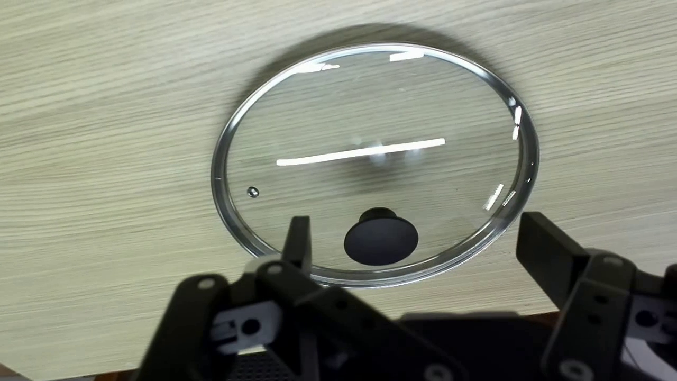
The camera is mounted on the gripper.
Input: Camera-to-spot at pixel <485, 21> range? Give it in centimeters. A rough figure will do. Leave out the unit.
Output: 26
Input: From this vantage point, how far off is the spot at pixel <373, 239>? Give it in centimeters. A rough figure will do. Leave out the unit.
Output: 29
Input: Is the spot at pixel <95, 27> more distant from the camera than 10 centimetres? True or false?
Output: true
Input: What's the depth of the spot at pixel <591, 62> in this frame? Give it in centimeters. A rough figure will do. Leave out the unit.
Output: 28
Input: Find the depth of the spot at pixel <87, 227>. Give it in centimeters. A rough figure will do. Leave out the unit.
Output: 38
